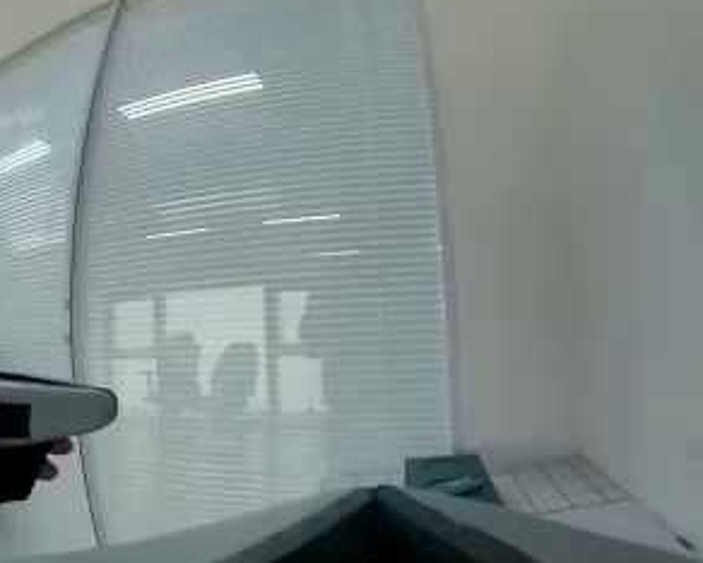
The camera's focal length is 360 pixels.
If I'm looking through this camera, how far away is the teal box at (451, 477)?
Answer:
59.2 cm.
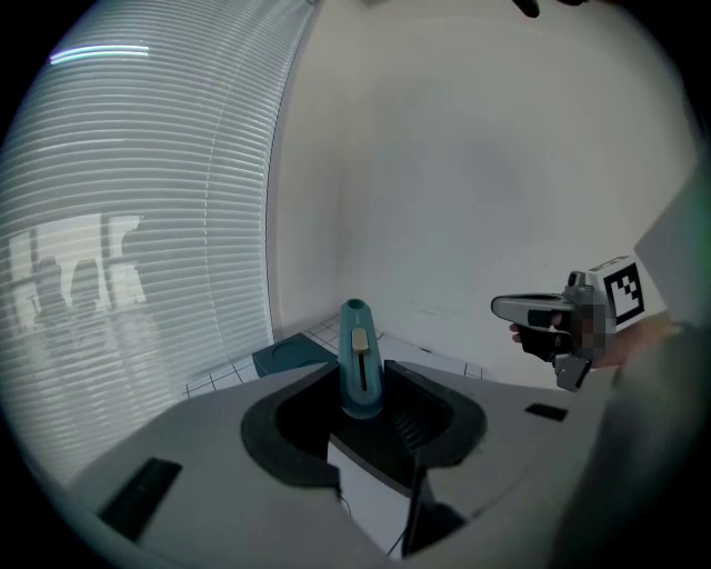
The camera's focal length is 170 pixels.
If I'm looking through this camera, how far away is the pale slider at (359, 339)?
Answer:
11.1 cm.
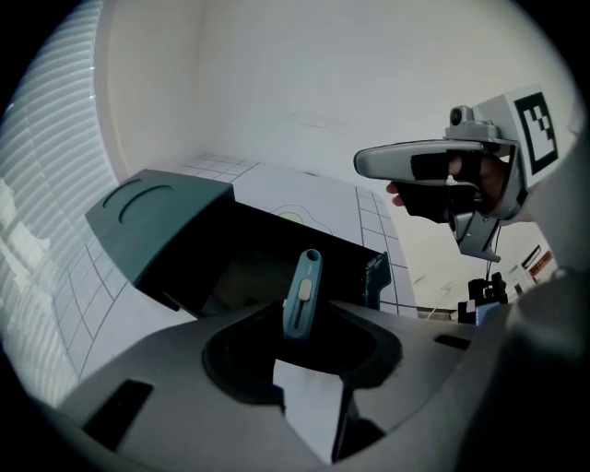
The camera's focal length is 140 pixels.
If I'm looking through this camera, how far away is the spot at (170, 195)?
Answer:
13.0 cm.
